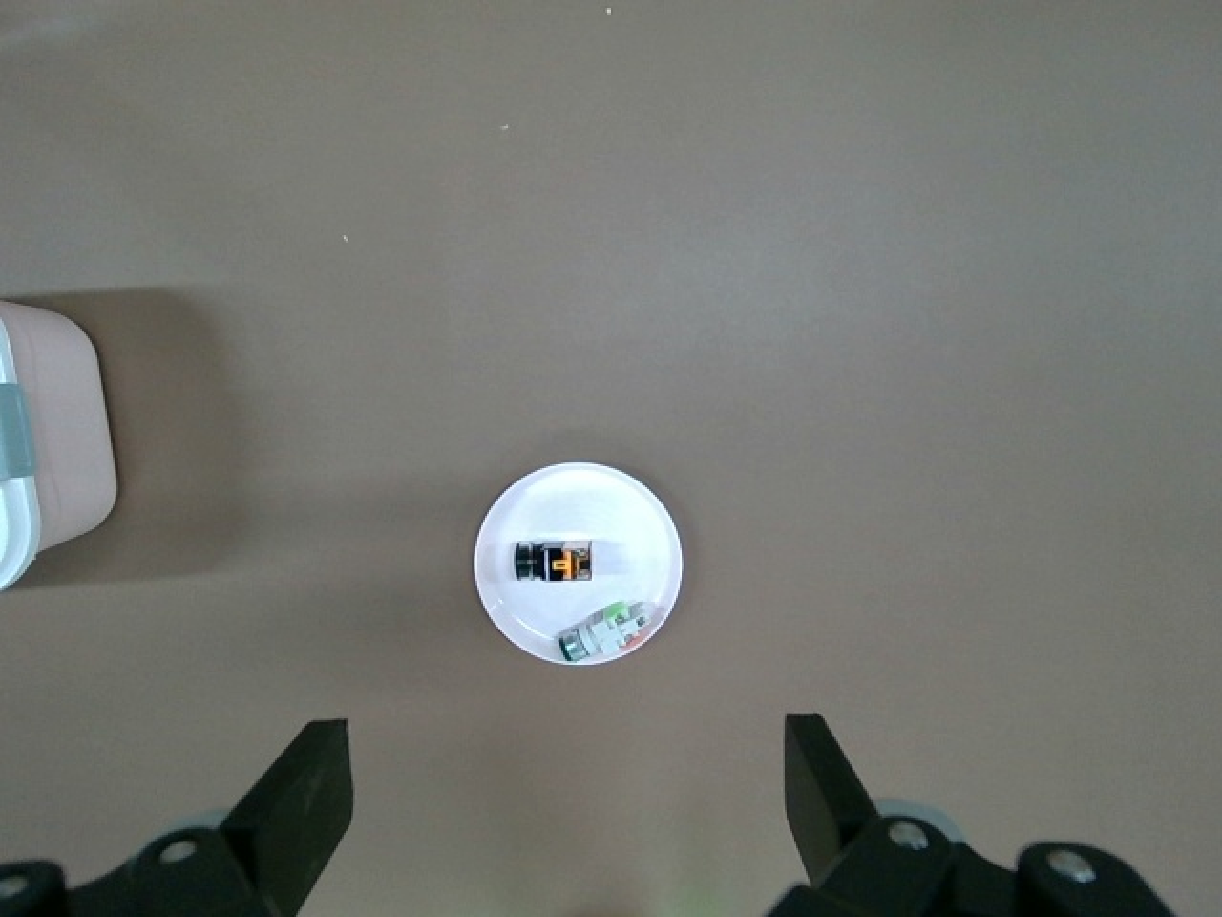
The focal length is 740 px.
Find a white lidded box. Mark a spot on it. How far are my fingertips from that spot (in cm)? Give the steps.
Where the fingertips would meet: at (567, 731), depth ≈ 16.4 cm
White lidded box: at (50, 440), depth ≈ 54.7 cm
Forward = object depth − fingertip depth = 54.7 − 16.4 = 38.3 cm
Right of the fingertips ≈ -41.2 cm
Down from the fingertips ≈ -7.6 cm
Straight-line distance = √(forward² + right² + down²) = √(38.3² + (-41.2)² + (-7.6)²) = 56.8 cm
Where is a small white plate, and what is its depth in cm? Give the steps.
Location: (508, 593)
Edge pixels: (474, 564), (682, 564)
Span in pixels = 682 − 474 = 208 px
True span ≈ 18.6 cm
Distance = focal length × true span / span in pixels = 740 × 18.6 / 208 = 66.2 cm
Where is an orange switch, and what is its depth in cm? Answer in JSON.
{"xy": [556, 560], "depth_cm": 64.8}
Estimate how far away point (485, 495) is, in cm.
66.7
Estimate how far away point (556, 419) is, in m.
0.66
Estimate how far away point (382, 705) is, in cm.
68.7
